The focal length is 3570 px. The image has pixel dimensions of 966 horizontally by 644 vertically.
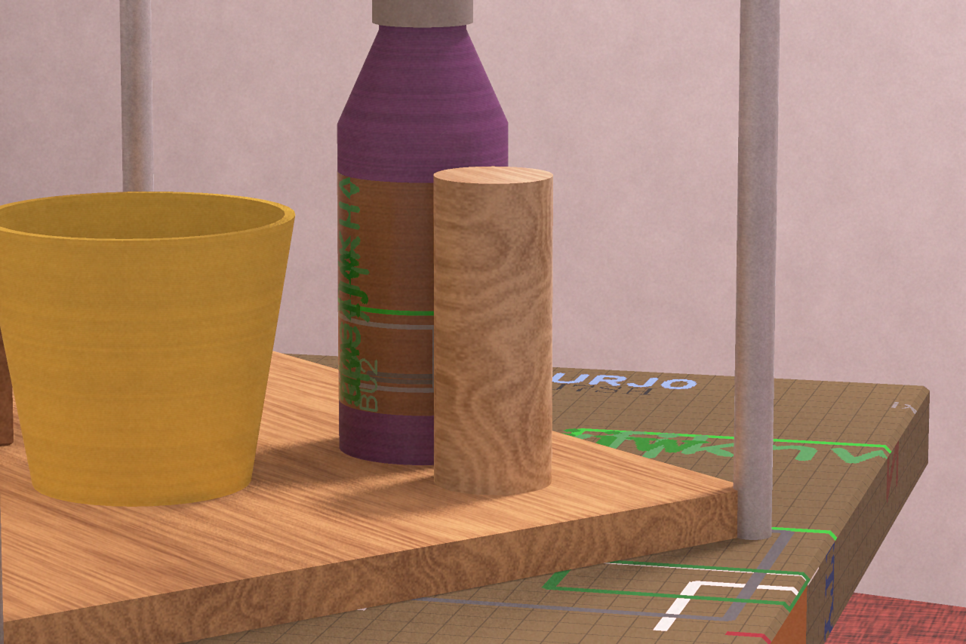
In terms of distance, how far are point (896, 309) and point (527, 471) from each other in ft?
7.745

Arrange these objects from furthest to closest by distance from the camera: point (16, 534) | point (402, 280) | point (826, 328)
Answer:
1. point (826, 328)
2. point (402, 280)
3. point (16, 534)

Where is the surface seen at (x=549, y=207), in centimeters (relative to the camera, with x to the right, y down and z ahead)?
(1.9, -3.3, 101.7)

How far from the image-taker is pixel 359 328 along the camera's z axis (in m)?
1.058

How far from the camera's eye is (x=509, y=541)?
979mm

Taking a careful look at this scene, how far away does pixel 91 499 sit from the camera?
1.008 metres

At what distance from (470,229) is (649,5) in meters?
2.437

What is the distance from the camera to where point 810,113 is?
336.2 centimetres

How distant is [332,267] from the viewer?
3.642m

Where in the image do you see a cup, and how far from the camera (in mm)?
(141, 340), 990 mm

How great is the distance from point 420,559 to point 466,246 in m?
0.099

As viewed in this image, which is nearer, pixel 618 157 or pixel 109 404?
pixel 109 404

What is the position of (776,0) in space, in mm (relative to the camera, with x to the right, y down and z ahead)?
(82, -90, 1000)

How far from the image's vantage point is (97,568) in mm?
939

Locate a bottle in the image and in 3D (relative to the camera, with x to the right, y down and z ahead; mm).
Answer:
[389, 216], at (-28, -31, 1046)

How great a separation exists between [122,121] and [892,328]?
7.015 ft

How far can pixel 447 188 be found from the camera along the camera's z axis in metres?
1.011

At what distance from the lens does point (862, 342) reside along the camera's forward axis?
337.5cm

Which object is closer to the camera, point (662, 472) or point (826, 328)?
point (662, 472)
